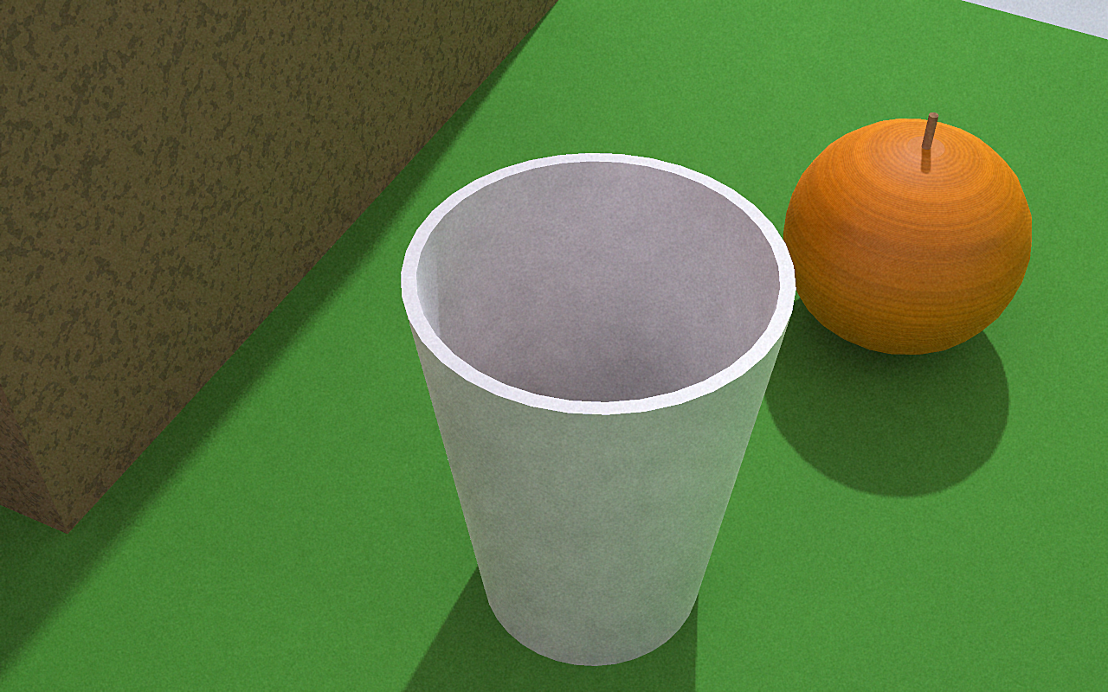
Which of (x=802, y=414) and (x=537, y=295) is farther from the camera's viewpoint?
(x=802, y=414)

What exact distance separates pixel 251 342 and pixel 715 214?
168mm

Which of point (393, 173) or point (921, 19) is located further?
point (921, 19)

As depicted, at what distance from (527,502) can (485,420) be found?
0.024m

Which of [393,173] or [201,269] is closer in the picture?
[201,269]

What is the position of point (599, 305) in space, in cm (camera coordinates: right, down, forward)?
(1.1, -0.9, 30.2)

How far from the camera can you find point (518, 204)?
280mm

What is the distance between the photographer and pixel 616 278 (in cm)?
29.7

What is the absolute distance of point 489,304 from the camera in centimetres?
28.9

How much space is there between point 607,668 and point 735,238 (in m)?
0.107

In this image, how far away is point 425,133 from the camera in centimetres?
45.1

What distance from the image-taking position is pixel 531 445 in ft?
0.778

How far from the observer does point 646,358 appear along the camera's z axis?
1.009 ft

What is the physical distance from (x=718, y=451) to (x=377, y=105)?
211 millimetres

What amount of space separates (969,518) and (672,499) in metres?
0.118

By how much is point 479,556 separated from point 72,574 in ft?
0.358

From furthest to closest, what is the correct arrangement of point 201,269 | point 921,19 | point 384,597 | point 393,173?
point 921,19 > point 393,173 > point 201,269 > point 384,597

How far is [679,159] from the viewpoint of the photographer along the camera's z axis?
1.465ft

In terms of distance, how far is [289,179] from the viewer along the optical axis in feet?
1.245

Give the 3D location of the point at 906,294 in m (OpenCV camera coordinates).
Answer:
(0.093, -0.014, 0.339)

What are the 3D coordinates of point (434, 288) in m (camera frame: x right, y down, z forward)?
(-0.025, -0.012, 0.266)

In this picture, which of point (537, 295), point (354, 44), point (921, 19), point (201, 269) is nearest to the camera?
point (537, 295)

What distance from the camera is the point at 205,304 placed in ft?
1.179
